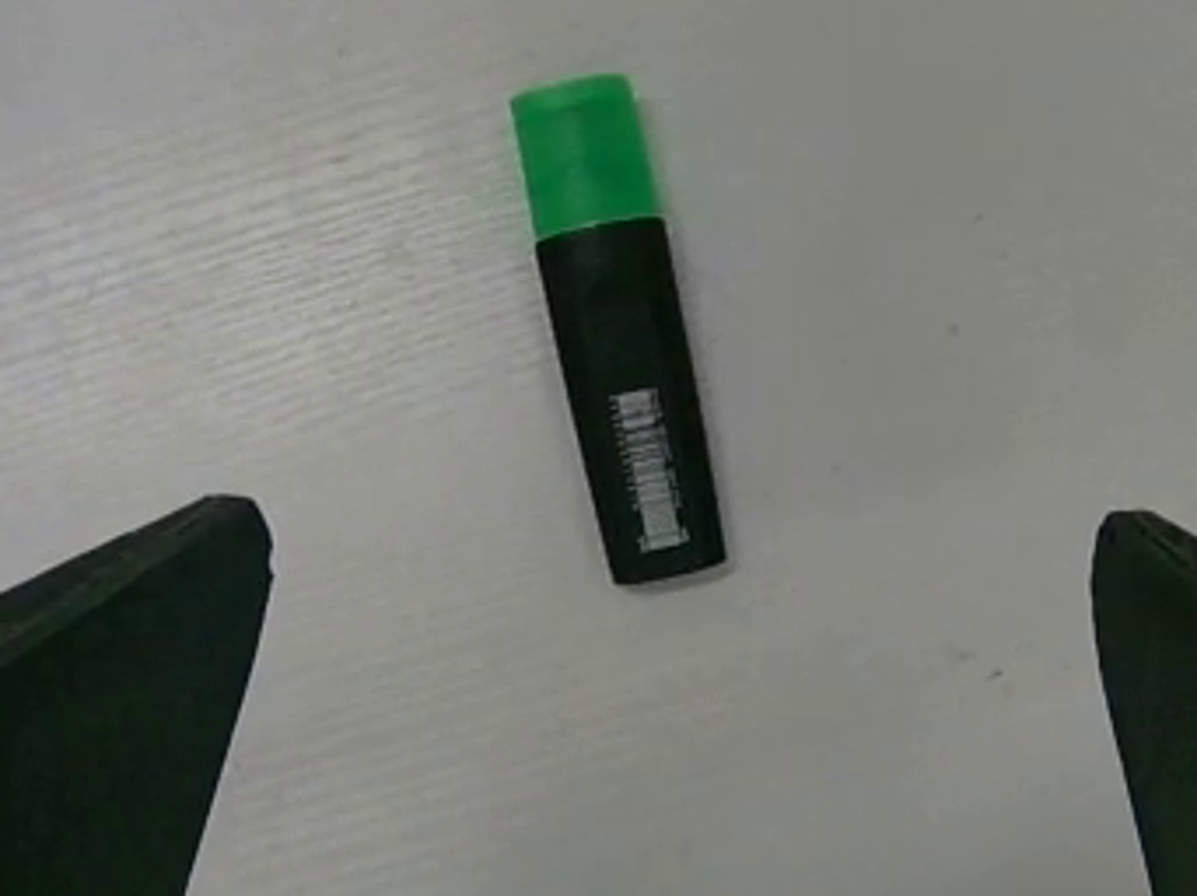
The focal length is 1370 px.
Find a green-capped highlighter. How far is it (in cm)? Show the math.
Position in the image: (589, 187)
Edges: (567, 85), (673, 574)
Size in the image = sqrt((673 - 567)^2 + (574 - 85)^2) = 500 px
True size: about 10.3 cm
Depth = focal length * true size / size in the image = 1370 * 10.3 / 500 = 28.2 cm
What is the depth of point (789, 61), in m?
0.303
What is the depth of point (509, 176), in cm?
29.6
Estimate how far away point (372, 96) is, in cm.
29.7
